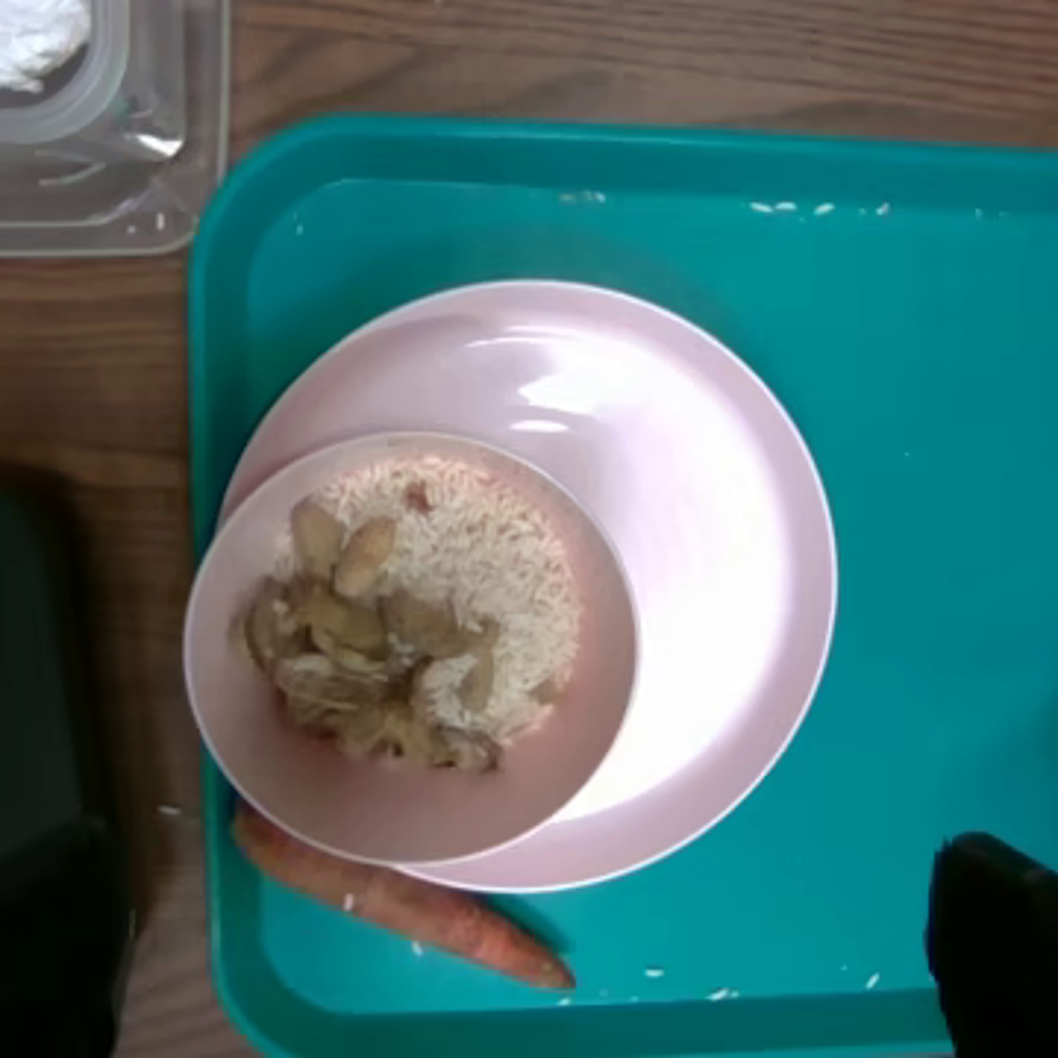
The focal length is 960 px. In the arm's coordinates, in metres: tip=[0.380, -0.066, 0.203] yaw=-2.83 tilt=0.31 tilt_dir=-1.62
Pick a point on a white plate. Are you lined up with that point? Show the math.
White plate: at (545, 368)
Where the gripper would land: (458, 543)
Gap right in the image: about 0.027 m
Gap up in the image: about 0.050 m
Image right, in the arm's axes = (cos(yaw), sin(yaw)) = (cos(-2.83), sin(-2.83)) = (-0.952, -0.307)
Image up, in the arm's axes = (-sin(yaw), cos(yaw)) = (0.307, -0.952)
Move = gap right * image right + gap up * image up = 0.027 * (-0.952, -0.307) + 0.050 * (0.307, -0.952) = (-0.010, -0.056) m
Target = tip + move = (0.380, -0.066) + (-0.010, -0.056) = (0.370, -0.122) m
Distance to move = sqrt((-0.010)^2 + (-0.056)^2) = 0.057 m
Lined up (within 0.02 m)? 0.057 >= 0.02, so no
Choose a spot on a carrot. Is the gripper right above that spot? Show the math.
Carrot: at (427, 912)
Where the gripper would land: (458, 543)
Gap right in the image: about -0.010 m
Gap up in the image: about -0.116 m
Image right, in the arm's axes = (cos(yaw), sin(yaw)) = (cos(-2.83), sin(-2.83)) = (-0.952, -0.307)
Image up, in the arm's axes = (-sin(yaw), cos(yaw)) = (0.307, -0.952)
Move = gap right * image right + gap up * image up = -0.010 * (-0.952, -0.307) + (-0.116) * (0.307, -0.952) = (-0.026, 0.114) m
Target = tip + move = (0.380, -0.066) + (-0.026, 0.114) = (0.354, 0.048) m
Distance to move = sqrt((-0.026)^2 + 0.114^2) = 0.117 m
Lined up (within 0.02 m)? 0.117 >= 0.02, so no
